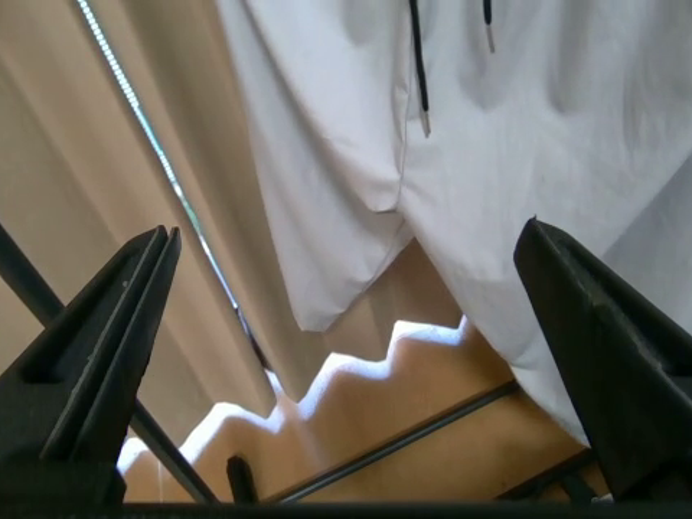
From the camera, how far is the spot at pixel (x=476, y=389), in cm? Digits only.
94.8

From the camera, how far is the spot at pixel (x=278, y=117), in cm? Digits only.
47.0

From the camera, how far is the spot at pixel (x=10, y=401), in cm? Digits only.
8.7

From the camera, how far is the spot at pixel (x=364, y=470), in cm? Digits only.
87.3

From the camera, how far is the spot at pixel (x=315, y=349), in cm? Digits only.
96.5

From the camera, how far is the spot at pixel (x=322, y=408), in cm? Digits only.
98.0

